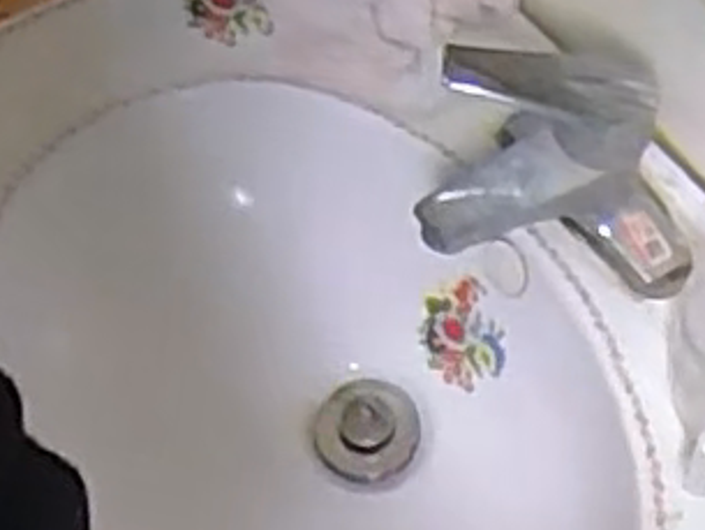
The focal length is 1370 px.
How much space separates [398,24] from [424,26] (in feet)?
0.047

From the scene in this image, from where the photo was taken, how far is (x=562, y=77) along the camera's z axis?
665 mm

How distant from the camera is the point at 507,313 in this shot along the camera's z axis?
755 millimetres

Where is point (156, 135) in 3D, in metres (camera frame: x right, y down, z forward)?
(-0.113, -0.075, 0.798)

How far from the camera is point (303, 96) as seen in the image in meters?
0.788

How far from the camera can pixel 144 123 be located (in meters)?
0.799

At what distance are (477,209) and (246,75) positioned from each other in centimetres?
20.4

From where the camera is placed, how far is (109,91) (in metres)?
0.808

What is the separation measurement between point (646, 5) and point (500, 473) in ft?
0.856

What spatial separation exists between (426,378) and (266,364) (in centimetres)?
9.2

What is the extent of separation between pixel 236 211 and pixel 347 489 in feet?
0.555

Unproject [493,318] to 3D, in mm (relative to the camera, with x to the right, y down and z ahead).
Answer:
(78, 29, 760)

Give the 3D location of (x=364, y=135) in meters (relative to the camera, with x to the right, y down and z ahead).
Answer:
(0.007, -0.074, 0.780)

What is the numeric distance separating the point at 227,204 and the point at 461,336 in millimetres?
155

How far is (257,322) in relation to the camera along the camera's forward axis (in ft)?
2.631

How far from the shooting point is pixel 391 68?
77.3 centimetres

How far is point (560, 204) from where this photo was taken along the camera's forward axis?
2.184 ft

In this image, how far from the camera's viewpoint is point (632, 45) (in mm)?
717
